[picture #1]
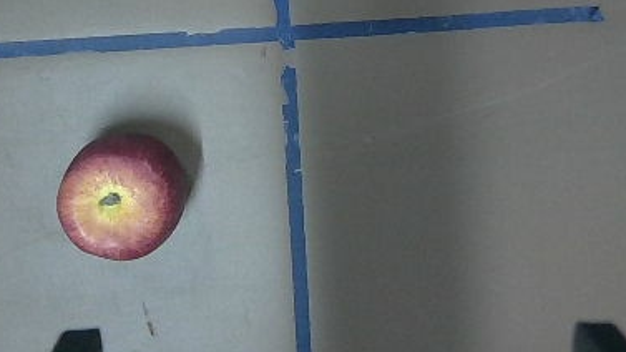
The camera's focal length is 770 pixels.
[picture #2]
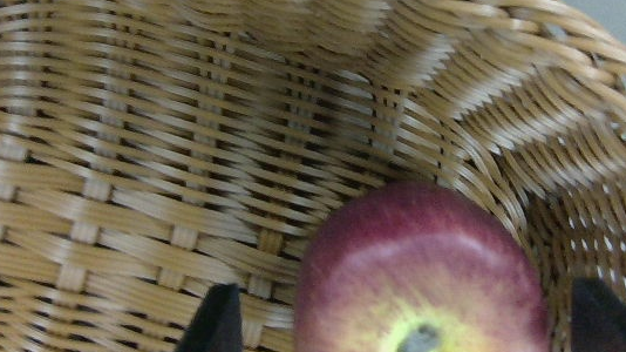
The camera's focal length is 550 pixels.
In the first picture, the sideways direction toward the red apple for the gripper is left.
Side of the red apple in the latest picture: right.
